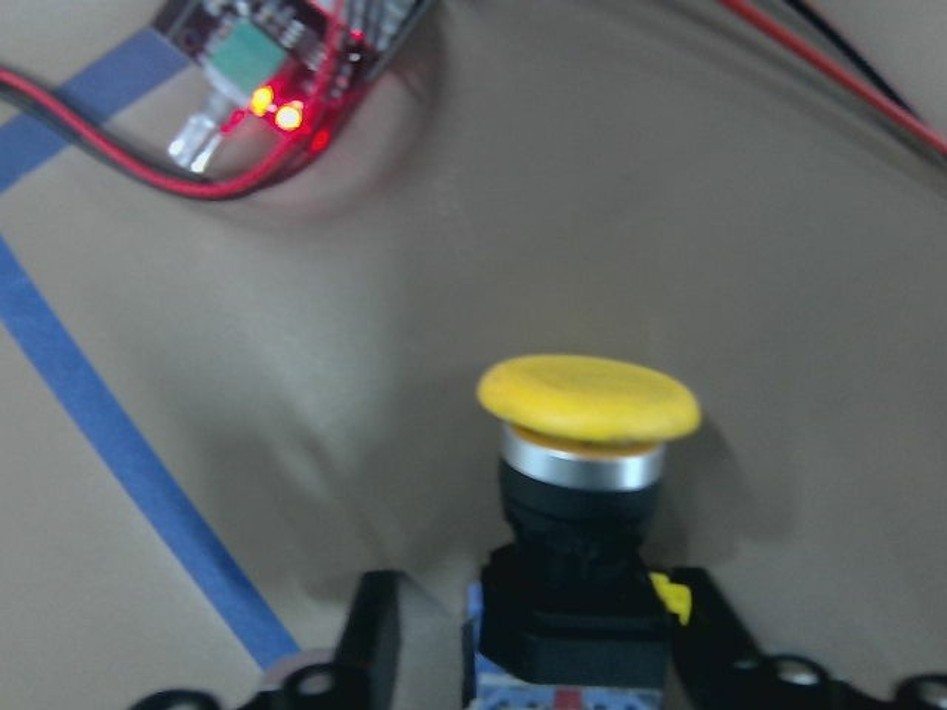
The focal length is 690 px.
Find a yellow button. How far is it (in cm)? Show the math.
Position in the image: (577, 398)
Opposite edges: (480, 386), (699, 413)
Apparent span = √((699 - 480)² + (413 - 386)²) = 221 px
Real span ≈ 3.7 cm
Depth = focal length × real span / apparent span = 690 × 3.7 / 221 = 11.6 cm
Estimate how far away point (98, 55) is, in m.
0.13
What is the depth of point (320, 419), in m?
0.14
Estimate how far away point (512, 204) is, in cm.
13.7
